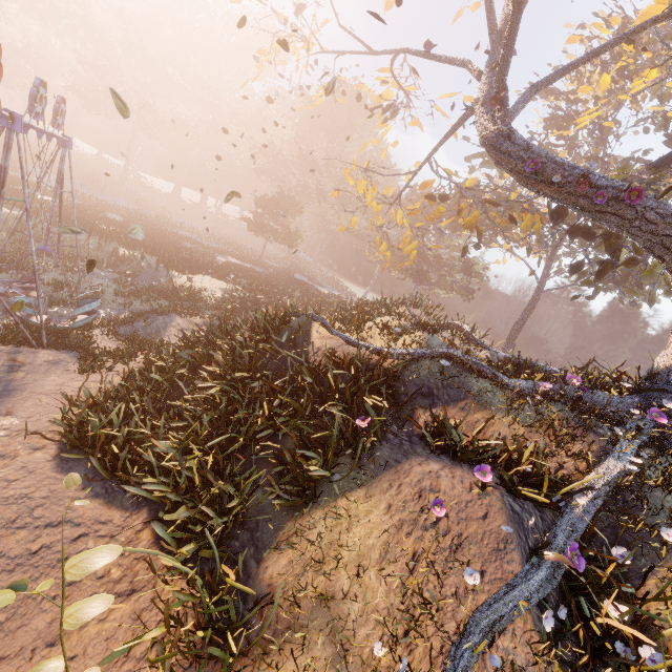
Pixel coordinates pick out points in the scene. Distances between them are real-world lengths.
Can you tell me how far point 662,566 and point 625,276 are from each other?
29404 mm

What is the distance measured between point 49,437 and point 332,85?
9.70 meters

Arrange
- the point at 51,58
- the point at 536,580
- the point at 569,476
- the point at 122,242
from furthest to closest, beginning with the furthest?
the point at 51,58 > the point at 122,242 > the point at 569,476 > the point at 536,580

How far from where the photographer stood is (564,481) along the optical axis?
697cm

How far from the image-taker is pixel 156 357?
11.1m

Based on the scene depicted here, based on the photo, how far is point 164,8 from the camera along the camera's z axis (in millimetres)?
48969

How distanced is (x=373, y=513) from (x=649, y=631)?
4.18 m

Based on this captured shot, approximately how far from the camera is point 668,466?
739 cm

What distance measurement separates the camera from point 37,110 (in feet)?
31.1

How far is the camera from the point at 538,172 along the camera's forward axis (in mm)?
8742

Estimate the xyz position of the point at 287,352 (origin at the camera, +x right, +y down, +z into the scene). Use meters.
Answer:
(-1.14, 0.38, 7.85)

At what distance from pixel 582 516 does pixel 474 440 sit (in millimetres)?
2054

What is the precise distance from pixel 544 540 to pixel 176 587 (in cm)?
604

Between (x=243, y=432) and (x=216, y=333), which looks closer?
(x=243, y=432)

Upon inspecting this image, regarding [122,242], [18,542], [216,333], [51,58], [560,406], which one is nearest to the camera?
[18,542]

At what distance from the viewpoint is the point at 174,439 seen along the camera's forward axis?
7.91 m

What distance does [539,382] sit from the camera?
9281mm

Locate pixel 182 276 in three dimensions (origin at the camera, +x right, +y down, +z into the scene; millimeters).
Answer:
(-9349, -3606, 20422)

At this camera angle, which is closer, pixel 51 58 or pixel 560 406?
pixel 560 406

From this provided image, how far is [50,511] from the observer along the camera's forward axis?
20.0ft

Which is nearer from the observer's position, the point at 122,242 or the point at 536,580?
the point at 536,580

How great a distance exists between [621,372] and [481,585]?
7.79 metres

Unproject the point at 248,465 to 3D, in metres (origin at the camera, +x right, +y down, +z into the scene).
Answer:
(-1.95, 2.89, 7.48)
